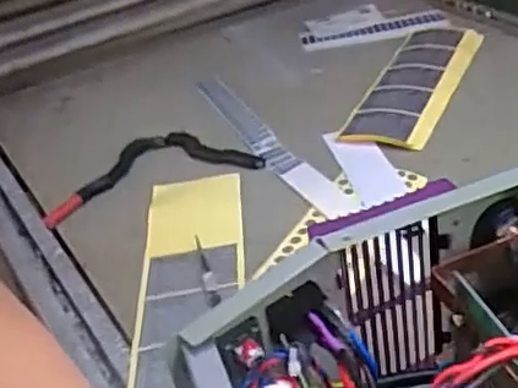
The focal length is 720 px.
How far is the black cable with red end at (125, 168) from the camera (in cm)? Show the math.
Edge pixels: (43, 221), (264, 158)
Actual size ≈ 23.6 cm
Size in the image = √((264 - 43)² + (221 - 158)²) = 230 px
Distance = focal length · actual size / size in the image = 720 · 23.6 / 230 = 73.9 cm
